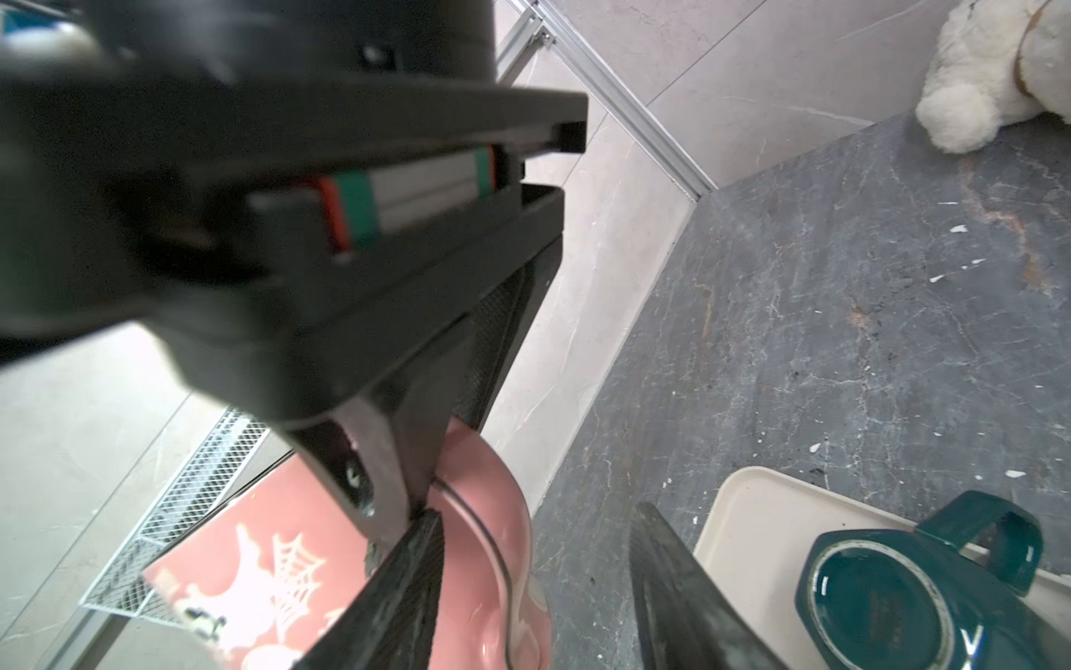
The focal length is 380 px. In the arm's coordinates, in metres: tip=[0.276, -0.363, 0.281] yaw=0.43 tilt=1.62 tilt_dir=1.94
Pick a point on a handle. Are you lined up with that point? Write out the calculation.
Handle: at (976, 510)
Going straight down, the gripper lands at: (535, 532)
Gap right in the image ≈ 0.086 m
Gap up in the image ≈ 0.058 m
Image right, in the arm's axes = (cos(yaw), sin(yaw)) = (cos(0.43), sin(0.43)) = (0.909, 0.417)
Image up, in the arm's axes = (-sin(yaw), cos(yaw)) = (-0.417, 0.909)
Move = gap right × image right + gap up × image up = 0.086 × (0.909, 0.417) + 0.058 × (-0.417, 0.909) = (0.054, 0.089) m
New position = tip + move = (0.276, -0.363) + (0.054, 0.089) = (0.330, -0.274) m
Length of the move = √(0.054² + 0.089²) = 0.104 m
Lined up (within 0.02 m)? 0.104 ≥ 0.02, so no
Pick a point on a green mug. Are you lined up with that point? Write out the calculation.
Green mug: at (898, 603)
Going straight down, the gripper lands at: (535, 532)
Gap right in the image ≈ 0.039 m
Gap up in the image ≈ 0.026 m, after correcting for the viewing angle (in raw pixels, the point is below the landing spot)
Image right, in the arm's axes = (cos(yaw), sin(yaw)) = (cos(0.43), sin(0.43)) = (0.909, 0.417)
Image up, in the arm's axes = (-sin(yaw), cos(yaw)) = (-0.417, 0.909)
Move = gap right × image right + gap up × image up = 0.039 × (0.909, 0.417) + 0.026 × (-0.417, 0.909) = (0.025, 0.040) m
New position = tip + move = (0.276, -0.363) + (0.025, 0.040) = (0.301, -0.323) m
Length of the move = √(0.025² + 0.040²) = 0.047 m
Lined up (within 0.02 m)? 0.047 ≥ 0.02, so no
